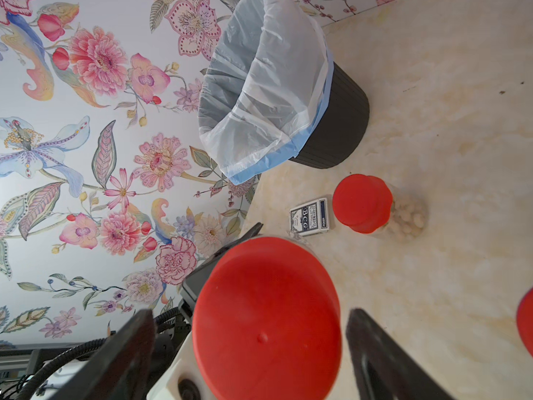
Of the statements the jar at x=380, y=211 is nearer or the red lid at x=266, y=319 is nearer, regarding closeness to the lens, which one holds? the red lid is nearer
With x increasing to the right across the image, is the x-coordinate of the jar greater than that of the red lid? yes
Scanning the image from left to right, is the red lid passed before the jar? yes
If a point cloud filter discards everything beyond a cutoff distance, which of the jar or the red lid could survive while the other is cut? the red lid
